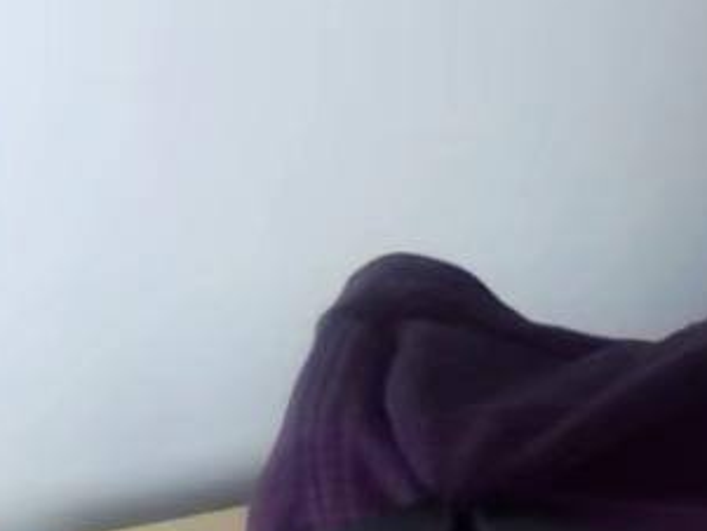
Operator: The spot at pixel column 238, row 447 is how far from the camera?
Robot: It's roughly 72.5 cm from the lens.
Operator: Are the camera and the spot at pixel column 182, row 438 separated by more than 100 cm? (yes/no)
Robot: no
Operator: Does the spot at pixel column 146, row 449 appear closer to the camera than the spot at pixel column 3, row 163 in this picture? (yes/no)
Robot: no
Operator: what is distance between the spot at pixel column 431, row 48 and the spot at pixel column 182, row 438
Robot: The distance is about 40.2 cm.
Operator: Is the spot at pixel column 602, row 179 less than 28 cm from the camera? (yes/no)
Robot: no
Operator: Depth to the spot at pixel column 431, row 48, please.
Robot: Somewhere near 58.2 cm.
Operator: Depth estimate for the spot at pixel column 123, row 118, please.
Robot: About 57.9 cm from the camera.
